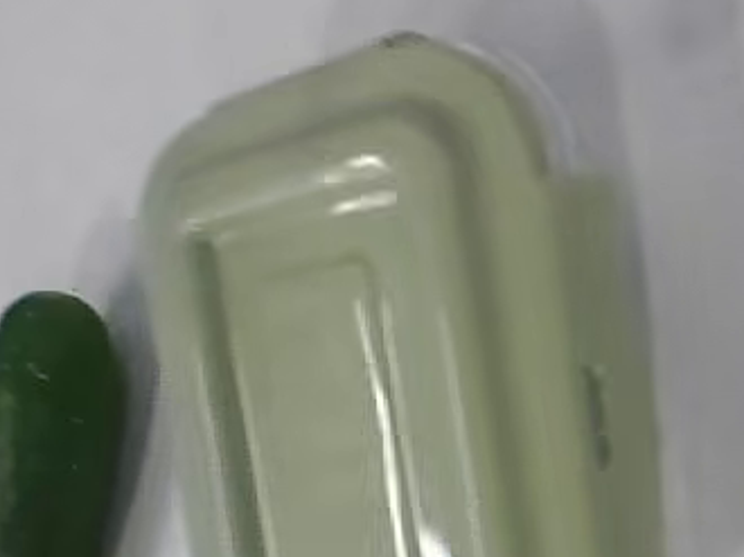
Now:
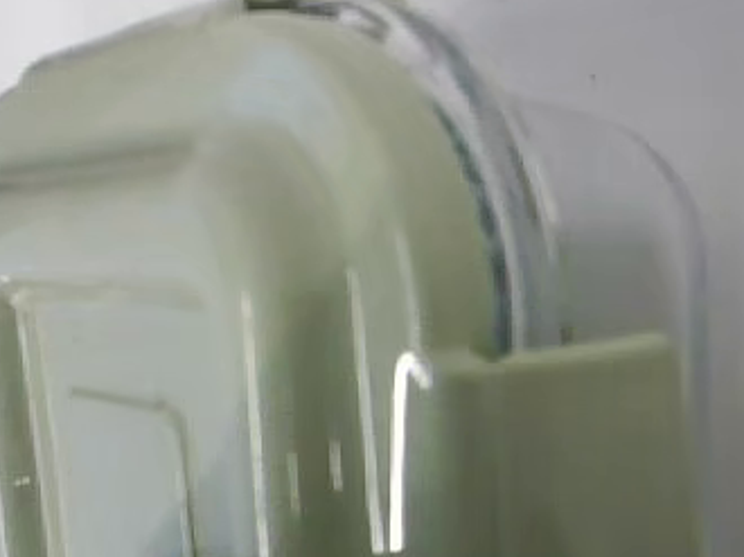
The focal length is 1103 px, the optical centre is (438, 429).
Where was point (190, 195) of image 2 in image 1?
[412, 182]
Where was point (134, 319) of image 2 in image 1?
[358, 248]
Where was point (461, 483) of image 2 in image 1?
[557, 308]
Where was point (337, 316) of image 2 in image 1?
[495, 236]
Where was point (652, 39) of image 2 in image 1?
[576, 128]
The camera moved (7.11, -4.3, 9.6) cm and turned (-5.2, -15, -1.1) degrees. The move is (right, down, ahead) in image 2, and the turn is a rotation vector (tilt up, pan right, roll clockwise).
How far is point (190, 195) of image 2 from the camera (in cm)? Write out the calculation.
Match in image 1: (412, 182)
Lens distortion: small
Corrected for the turn = (412, 182) rotated by (5.2, 15, 1.1) degrees = (715, 67)
Parallax in x = 715 − 190 = 525 px
Pixels from centre = 715 − 438 = 277 px
Depth = (focal length × move right − pixels from centre × move ahead) ÷ parallax = (1103 × 7.11 − 277 × 9.6) ÷ 525 = (7842.33 − 2659.2) ÷ 525 = 5183.13 ÷ 525 = 9.9 cm
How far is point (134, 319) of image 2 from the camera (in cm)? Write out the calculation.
Match in image 1: (358, 248)
Lens distortion: small
Corrected for the turn = (358, 248) rotated by (5.2, 15, 1.1) degrees = (656, 140)
Parallax in x = 656 − 134 = 522 px
Pixels from centre = 656 − 438 = 218 px
Depth = (focal length × move right − pixels from centre × move ahead) ÷ parallax = (1103 × 7.11 − 218 × 9.6) ÷ 522 = (7842.33 − 2092.8) ÷ 522 = 5749.53 ÷ 522 = 11.0 cm
